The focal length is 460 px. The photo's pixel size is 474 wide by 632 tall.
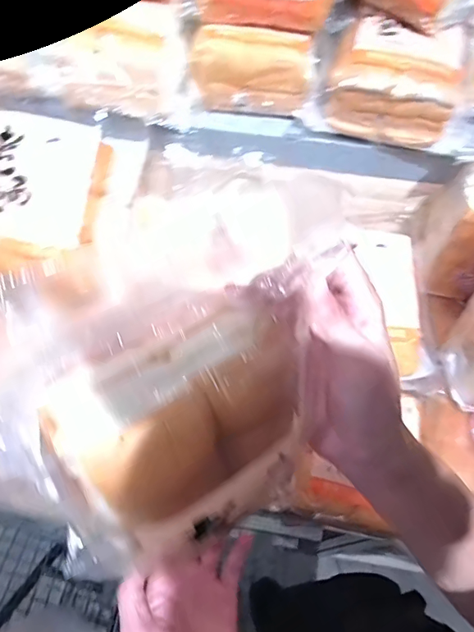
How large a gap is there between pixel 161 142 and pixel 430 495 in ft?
1.641

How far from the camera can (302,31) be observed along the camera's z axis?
0.521 metres

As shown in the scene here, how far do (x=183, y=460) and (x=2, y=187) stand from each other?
1.167ft

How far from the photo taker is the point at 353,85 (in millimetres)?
525

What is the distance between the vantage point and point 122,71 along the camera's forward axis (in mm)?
541

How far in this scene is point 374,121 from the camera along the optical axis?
54.2 cm

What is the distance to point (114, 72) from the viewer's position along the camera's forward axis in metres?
0.537

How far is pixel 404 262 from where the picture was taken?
0.553m

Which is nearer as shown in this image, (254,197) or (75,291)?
(75,291)

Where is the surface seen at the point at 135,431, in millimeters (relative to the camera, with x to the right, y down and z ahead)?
(-50, 57, 228)

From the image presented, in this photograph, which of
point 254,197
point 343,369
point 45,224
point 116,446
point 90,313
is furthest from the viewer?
point 254,197

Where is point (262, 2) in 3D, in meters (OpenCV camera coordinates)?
(0.028, -0.340, 0.499)

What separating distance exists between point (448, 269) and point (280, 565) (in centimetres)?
105.6

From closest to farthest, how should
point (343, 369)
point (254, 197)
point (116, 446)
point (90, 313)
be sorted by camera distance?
1. point (116, 446)
2. point (343, 369)
3. point (90, 313)
4. point (254, 197)

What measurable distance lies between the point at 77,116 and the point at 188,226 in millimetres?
191

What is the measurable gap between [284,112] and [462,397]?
40.2cm

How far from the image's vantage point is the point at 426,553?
0.325 meters

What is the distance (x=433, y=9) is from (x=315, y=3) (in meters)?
0.123

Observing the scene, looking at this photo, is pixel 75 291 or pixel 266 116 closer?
pixel 75 291

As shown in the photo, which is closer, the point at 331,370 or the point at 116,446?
the point at 116,446

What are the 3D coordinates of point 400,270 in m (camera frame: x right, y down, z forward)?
(0.196, -0.054, 0.549)

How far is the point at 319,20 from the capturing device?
511mm

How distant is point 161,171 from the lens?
64.0 centimetres
